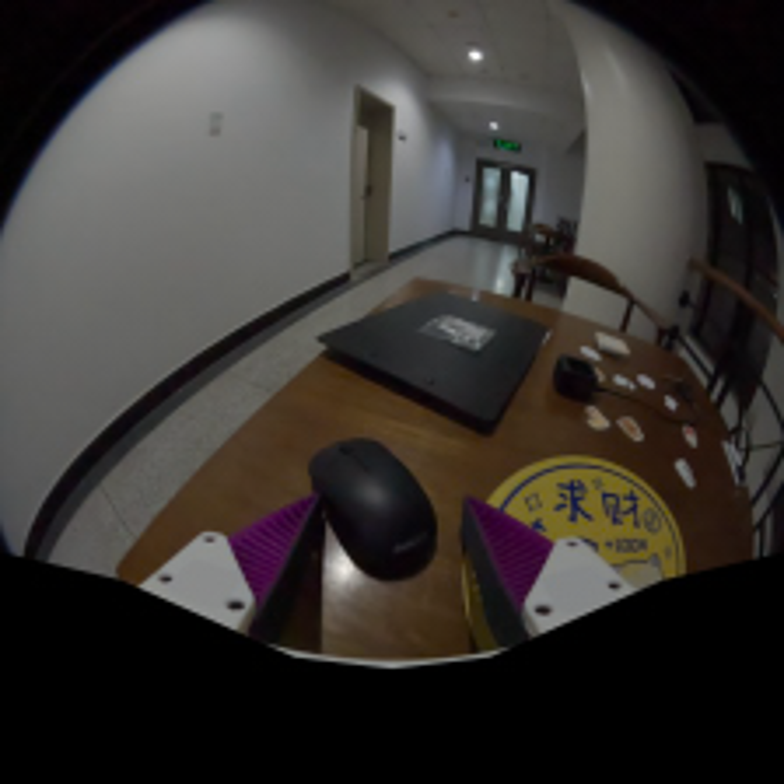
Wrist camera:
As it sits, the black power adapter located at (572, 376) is 3 cm tall.
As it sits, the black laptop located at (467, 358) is 2 cm tall.
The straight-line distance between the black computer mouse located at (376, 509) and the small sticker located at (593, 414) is 29 cm.
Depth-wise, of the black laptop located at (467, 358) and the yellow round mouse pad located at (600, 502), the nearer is the yellow round mouse pad.
